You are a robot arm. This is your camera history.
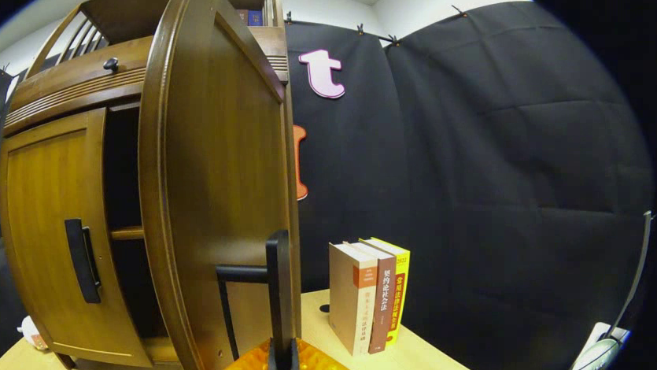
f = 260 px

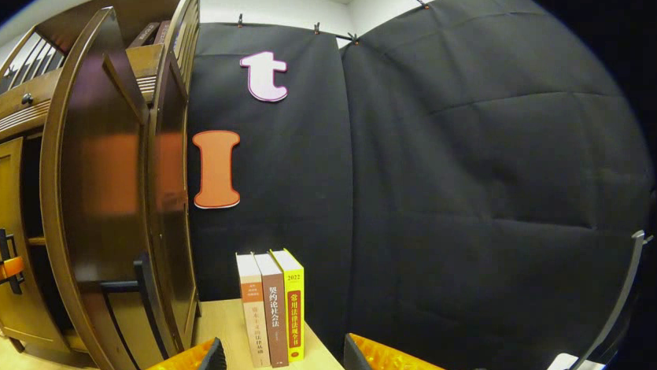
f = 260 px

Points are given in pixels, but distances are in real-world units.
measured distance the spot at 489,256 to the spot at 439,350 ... 0.429 m.
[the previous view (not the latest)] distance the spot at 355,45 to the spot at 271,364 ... 1.454 m.
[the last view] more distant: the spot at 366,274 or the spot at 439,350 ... The spot at 366,274.
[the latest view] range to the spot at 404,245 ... 0.916 m.
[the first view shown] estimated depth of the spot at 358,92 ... 1.128 m.
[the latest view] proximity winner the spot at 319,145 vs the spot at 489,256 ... The spot at 489,256.
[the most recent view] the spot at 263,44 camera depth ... 1.024 m.
